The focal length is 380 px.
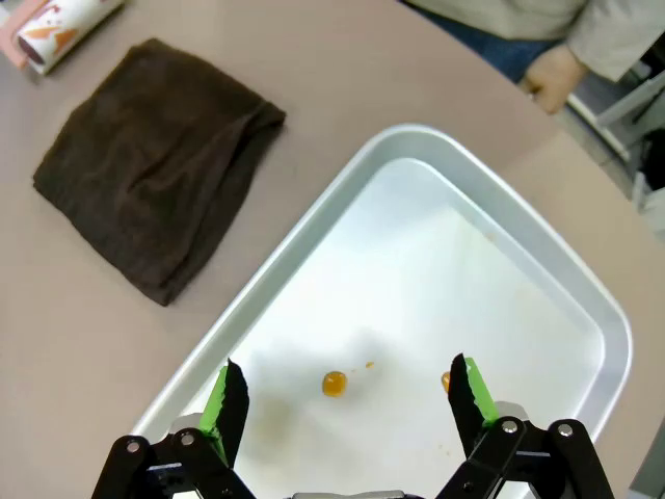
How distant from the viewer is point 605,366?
0.267 meters

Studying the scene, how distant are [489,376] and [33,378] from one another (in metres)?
0.343

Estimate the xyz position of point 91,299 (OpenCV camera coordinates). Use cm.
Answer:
(-16.8, 3.1, 22.7)

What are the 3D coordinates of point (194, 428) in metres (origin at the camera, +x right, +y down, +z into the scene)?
(-0.041, 0.051, 0.099)

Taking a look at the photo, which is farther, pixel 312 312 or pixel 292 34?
pixel 292 34

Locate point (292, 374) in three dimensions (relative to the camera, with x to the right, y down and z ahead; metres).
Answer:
(-0.026, 0.077, 0.237)

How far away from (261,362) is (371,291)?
0.285ft

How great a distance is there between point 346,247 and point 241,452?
0.512ft

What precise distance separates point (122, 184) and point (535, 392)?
34.3 cm

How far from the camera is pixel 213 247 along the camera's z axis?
24.2 cm

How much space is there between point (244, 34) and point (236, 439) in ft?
0.992

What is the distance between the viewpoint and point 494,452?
0.251 feet

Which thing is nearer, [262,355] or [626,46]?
[262,355]

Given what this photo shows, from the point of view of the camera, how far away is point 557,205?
11.44 inches

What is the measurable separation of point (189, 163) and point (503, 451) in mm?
232

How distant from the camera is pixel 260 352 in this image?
23.6cm

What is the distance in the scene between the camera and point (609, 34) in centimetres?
29.4

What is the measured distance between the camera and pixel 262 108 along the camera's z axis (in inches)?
9.56

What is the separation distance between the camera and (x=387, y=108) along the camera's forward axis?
0.282 m

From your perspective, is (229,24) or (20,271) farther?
(229,24)

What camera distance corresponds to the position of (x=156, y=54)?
253 mm
